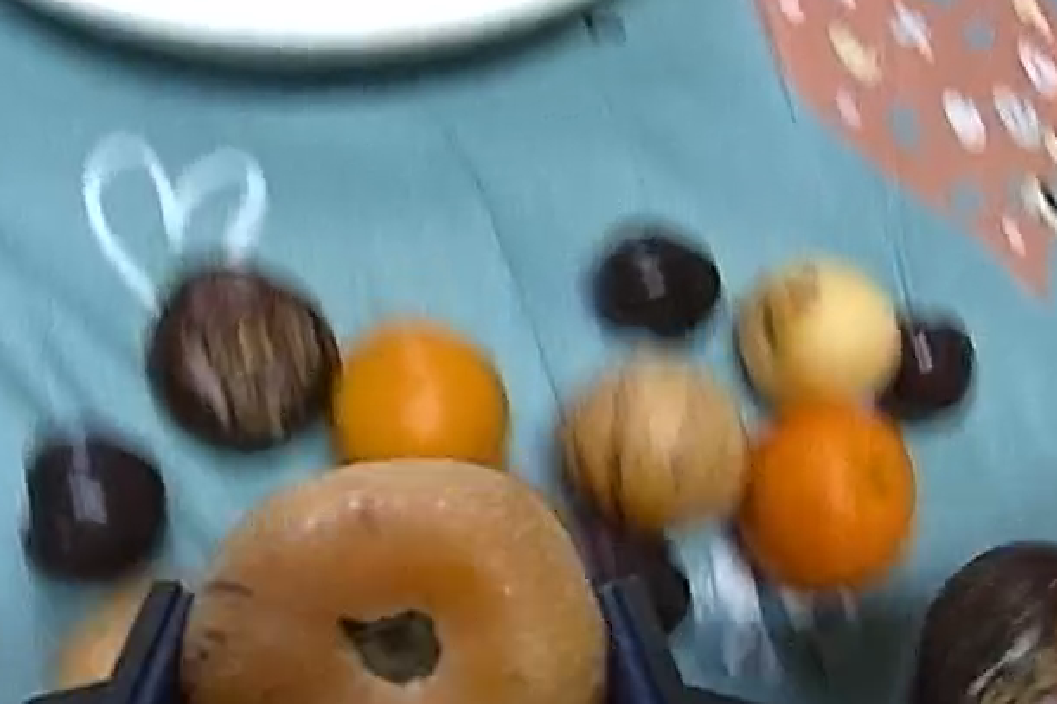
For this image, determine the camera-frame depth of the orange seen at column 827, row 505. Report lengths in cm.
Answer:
Estimated at 21.0 centimetres.
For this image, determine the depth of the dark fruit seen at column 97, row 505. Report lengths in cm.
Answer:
Estimated at 19.5 centimetres.
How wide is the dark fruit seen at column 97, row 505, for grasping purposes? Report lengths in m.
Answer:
I'd put it at 0.027 metres.
